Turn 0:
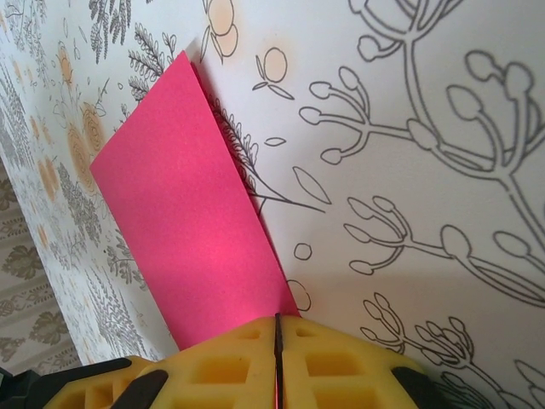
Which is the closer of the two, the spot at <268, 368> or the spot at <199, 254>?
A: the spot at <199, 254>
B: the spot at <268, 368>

B

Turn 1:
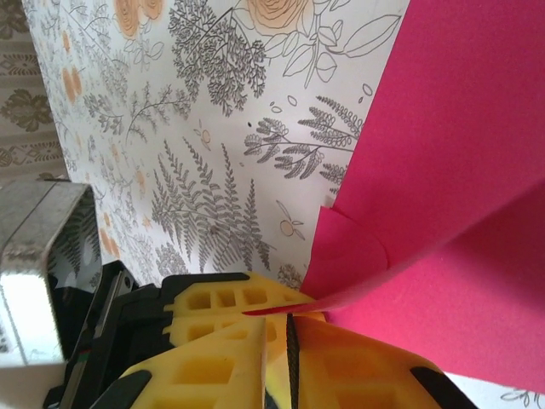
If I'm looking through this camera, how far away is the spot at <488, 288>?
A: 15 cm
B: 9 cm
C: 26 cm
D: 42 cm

B

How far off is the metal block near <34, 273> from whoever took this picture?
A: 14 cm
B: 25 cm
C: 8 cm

C

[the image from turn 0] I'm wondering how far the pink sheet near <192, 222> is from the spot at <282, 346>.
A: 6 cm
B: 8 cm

A

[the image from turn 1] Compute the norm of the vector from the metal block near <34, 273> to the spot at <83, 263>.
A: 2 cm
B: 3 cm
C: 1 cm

B

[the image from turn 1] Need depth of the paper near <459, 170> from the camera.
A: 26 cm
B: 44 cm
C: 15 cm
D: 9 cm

D

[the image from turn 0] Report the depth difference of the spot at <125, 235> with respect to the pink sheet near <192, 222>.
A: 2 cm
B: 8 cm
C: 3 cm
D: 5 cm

D

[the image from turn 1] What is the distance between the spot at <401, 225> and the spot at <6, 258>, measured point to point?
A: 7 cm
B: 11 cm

B

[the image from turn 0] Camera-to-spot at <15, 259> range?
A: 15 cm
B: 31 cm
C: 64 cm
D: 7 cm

C

